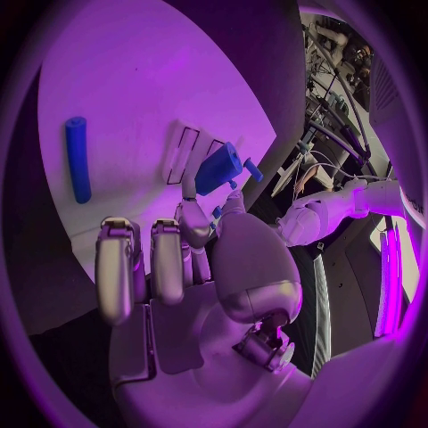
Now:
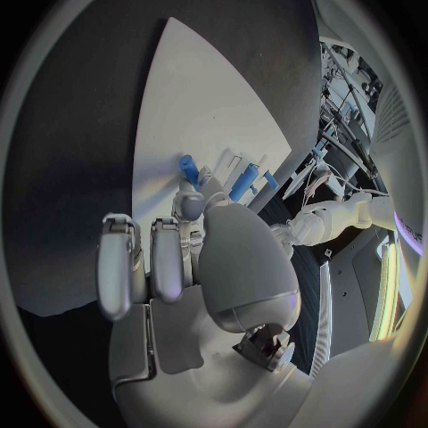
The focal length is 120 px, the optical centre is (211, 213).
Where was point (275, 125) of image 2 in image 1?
[251, 94]
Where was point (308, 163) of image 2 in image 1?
[296, 158]
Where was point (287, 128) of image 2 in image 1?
[268, 104]
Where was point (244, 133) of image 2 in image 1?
[201, 97]
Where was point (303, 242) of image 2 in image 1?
[297, 242]
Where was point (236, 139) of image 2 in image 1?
[189, 106]
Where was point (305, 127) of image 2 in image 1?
[290, 108]
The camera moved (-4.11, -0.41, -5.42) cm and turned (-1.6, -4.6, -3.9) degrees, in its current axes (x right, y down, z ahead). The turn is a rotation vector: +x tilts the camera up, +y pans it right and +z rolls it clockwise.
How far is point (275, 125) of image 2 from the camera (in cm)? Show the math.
Same point in image 1: (251, 94)
Lens distortion: too large to triangulate
Estimated depth ~ 17.4 cm
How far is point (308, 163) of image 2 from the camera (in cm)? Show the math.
Same point in image 1: (296, 158)
Lens distortion: too large to triangulate
Estimated depth ~ 126.4 cm
